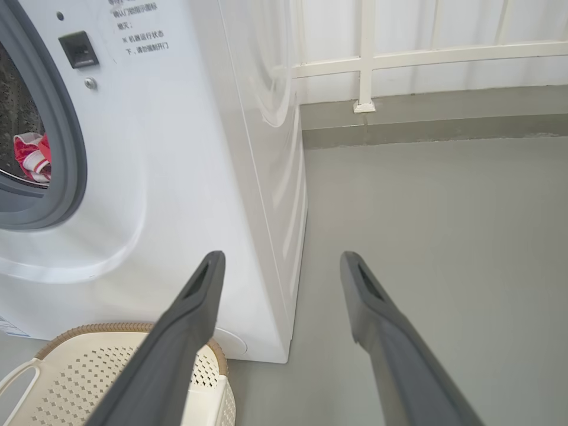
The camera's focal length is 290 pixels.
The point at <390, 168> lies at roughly 86.4 centimetres from the camera.
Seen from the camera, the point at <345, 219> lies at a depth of 72.4 centimetres.
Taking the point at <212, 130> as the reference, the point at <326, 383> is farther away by 24.1 centimetres.
